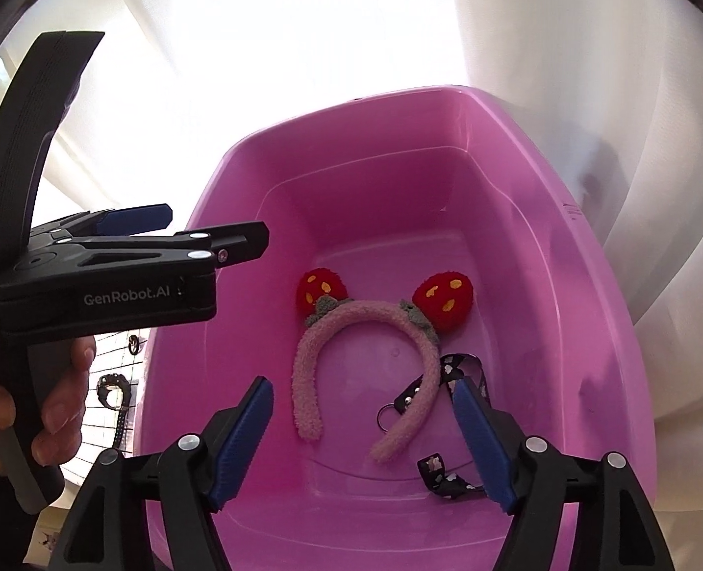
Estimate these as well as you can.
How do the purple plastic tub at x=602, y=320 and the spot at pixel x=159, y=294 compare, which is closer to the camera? The spot at pixel x=159, y=294
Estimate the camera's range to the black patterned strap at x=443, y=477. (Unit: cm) About 21.4 cm
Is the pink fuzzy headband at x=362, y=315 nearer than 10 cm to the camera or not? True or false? False
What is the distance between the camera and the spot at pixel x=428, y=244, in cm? About 35.6 cm
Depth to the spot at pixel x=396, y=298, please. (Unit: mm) About 331 mm
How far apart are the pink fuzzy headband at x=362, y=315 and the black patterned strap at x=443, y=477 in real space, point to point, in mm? About 176 mm
